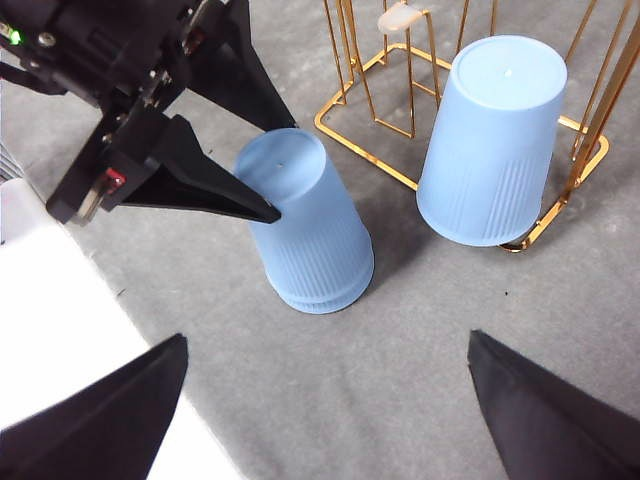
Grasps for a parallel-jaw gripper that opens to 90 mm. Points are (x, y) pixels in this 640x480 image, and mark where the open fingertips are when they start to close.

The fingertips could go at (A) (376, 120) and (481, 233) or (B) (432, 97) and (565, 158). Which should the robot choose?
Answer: B

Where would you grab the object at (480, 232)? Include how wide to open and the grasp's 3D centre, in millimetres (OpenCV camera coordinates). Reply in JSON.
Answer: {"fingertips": [[437, 84], [557, 172]], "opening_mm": 83, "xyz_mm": [84, -59, 232]}

